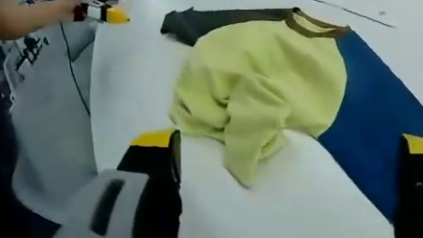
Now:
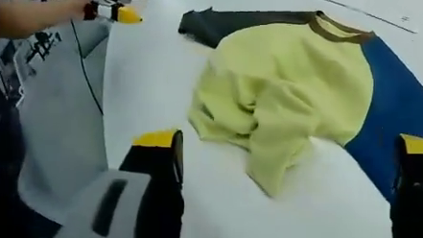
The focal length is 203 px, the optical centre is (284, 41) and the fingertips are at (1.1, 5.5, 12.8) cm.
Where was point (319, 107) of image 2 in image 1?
[292, 100]
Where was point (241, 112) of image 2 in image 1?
[216, 107]
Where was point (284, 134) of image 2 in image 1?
[256, 126]
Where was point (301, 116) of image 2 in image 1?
[272, 108]
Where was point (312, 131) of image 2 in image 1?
[282, 123]
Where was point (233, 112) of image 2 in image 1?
[209, 107]
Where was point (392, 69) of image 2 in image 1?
[367, 62]
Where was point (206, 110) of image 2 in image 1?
[184, 106]
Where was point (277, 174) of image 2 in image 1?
[250, 165]
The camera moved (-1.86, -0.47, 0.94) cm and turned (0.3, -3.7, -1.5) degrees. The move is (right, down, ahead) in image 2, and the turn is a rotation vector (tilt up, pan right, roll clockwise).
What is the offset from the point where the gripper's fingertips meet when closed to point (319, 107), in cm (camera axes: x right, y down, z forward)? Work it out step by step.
In image 1: (292, 100)
Lens distortion: too large to triangulate
Estimated depth ≈ 21.7 cm
Right of the camera ≈ 4.0 cm
Down from the camera ≈ 7.5 cm
Offset = (right, down, depth) − fingertips = (4.0, 7.5, 21.7) − (1.1, 5.5, 12.8) = (2.9, 2.0, 8.9) cm
Between the fingers? no
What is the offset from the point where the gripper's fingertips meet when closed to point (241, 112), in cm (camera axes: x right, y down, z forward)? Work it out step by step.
In image 1: (216, 107)
Lens distortion: too large to triangulate
Estimated depth ≈ 23.0 cm
Right of the camera ≈ -5.2 cm
Down from the camera ≈ 8.6 cm
Offset = (right, down, depth) − fingertips = (-5.2, 8.6, 23.0) − (1.1, 5.5, 12.8) = (-6.3, 3.1, 10.2) cm
Between the fingers? no
